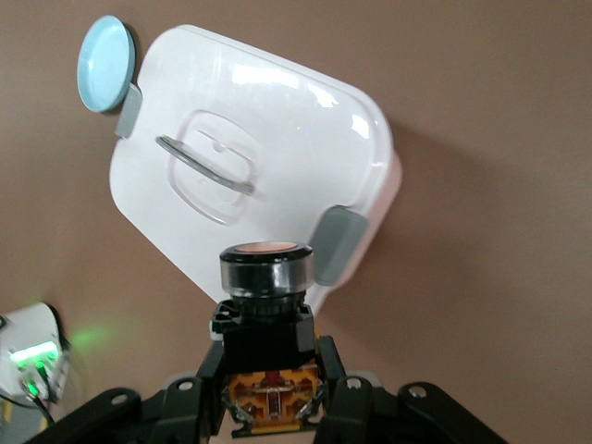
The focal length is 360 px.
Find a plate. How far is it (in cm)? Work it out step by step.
Location: (107, 51)
Edge pixels: (92, 110), (119, 19)
Span in the image = √((119 − 92)² + (110 − 19)²) = 95 px
Physical span ≈ 18.3 cm
Distance from the camera = focal length × physical span ÷ span in the image = 360 × 18.3 ÷ 95 = 69.3 cm
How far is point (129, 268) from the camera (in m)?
0.683
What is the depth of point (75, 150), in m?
0.793
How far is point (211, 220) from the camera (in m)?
0.362
